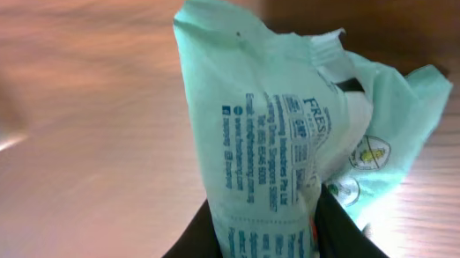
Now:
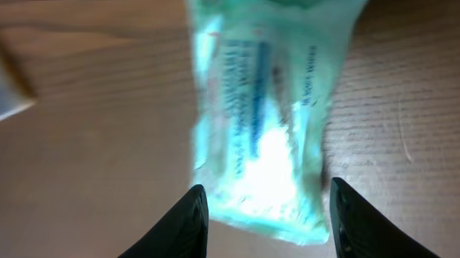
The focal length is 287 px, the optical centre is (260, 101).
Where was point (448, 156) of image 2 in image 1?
out of view
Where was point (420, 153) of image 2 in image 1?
out of view
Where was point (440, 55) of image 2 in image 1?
out of view
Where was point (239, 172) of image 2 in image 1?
out of view
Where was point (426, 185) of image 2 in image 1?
out of view
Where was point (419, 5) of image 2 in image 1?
out of view
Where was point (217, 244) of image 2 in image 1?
out of view
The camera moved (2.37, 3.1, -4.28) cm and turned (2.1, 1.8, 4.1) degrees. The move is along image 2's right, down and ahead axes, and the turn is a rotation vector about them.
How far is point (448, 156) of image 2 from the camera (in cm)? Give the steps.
Same point in image 1: out of view, so can't triangulate
Depth ~ 13.6 cm
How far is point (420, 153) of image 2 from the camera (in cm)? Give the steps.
Same point in image 1: out of view, so can't triangulate
Depth ~ 13.8 cm
